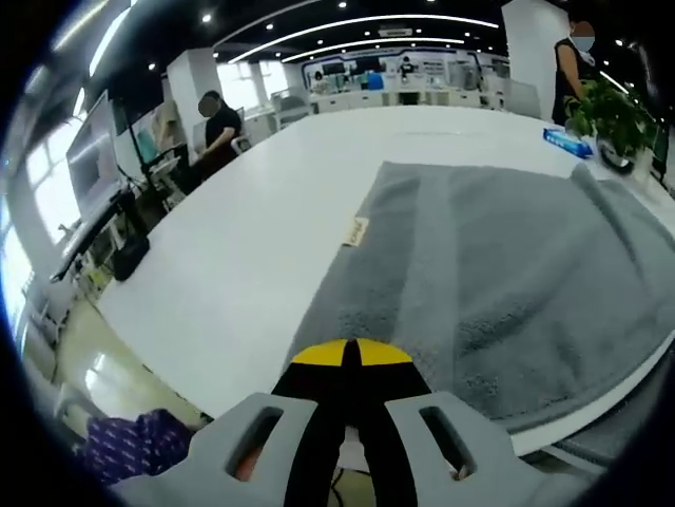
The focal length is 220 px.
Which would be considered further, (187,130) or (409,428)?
(187,130)

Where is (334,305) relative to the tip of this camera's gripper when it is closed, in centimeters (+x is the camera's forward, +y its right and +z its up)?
(2.5, -0.5, 0.9)

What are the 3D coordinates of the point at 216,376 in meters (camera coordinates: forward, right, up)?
(0.127, -0.098, -0.100)

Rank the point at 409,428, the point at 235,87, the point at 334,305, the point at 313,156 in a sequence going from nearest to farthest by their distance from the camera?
the point at 409,428, the point at 334,305, the point at 313,156, the point at 235,87

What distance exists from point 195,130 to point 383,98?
259.5 cm

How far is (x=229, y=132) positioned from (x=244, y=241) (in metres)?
1.83

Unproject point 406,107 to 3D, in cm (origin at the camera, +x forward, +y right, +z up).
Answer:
(87.0, 27.9, 63.6)

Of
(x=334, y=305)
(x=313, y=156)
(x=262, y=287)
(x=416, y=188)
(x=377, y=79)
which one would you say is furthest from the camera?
(x=377, y=79)

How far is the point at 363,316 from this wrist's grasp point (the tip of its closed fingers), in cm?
1.9

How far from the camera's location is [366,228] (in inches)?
8.84

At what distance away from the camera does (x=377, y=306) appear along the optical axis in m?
0.14

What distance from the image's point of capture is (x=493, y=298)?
131 millimetres

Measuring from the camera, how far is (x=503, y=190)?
9.35 inches

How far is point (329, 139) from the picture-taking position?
559 millimetres

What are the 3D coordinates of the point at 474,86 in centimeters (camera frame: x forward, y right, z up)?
(221.5, 183.7, 228.0)

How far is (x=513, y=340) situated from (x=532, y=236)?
124 millimetres

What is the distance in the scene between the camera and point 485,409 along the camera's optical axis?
0.08 m

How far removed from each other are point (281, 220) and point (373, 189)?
0.13m

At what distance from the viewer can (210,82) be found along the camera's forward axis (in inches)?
94.42

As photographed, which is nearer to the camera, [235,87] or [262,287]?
[262,287]

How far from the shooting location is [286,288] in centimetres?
18.6

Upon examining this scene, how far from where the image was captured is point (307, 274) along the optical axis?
0.20 meters

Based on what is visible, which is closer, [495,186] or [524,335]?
[524,335]

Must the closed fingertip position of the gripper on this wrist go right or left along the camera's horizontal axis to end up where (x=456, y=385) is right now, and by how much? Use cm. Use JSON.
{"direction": "right", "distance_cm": 6.2}

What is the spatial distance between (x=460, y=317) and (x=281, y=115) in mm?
2779

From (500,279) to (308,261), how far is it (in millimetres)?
169

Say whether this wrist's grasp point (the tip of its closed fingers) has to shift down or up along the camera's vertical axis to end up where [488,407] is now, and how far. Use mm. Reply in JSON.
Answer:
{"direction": "down", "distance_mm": 37}
